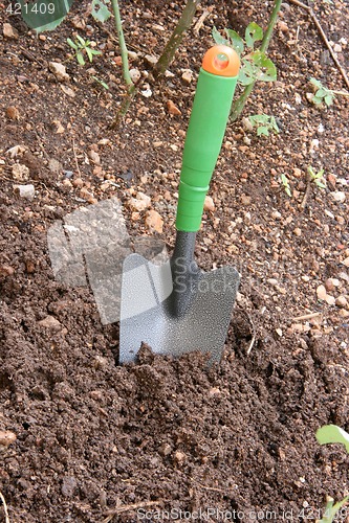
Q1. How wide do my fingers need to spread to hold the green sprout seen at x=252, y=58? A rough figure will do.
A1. Around 4 centimeters.

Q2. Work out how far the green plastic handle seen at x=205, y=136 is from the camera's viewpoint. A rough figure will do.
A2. Around 70 centimeters.

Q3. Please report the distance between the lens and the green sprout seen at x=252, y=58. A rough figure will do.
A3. Around 86 centimeters.

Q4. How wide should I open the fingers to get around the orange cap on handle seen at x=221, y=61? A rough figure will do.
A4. Around 2 centimeters.

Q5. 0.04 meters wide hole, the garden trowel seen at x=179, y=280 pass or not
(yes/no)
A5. No.

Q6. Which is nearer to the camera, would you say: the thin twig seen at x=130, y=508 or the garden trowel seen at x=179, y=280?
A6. The thin twig.

